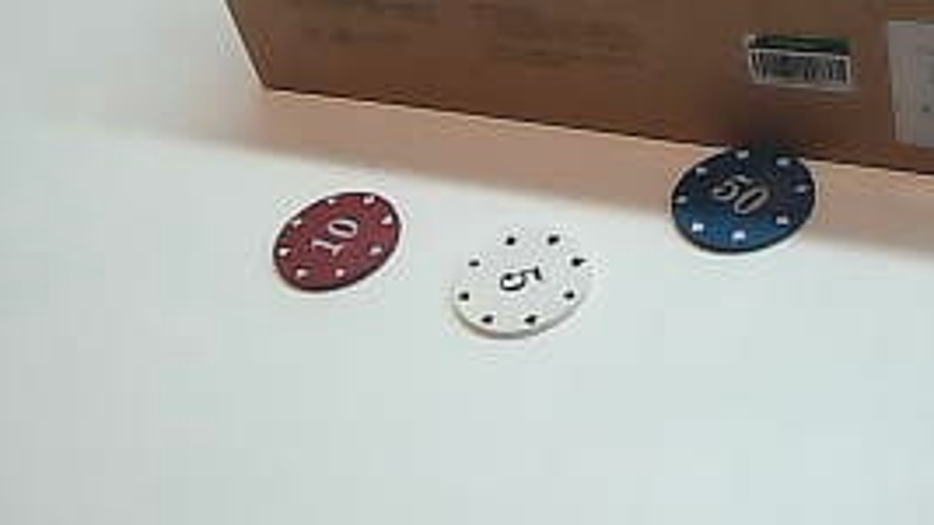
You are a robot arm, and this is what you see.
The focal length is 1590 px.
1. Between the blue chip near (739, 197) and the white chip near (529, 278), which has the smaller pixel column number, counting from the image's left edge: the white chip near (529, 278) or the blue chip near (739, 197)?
the white chip
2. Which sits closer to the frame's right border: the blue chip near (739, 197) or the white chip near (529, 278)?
the blue chip
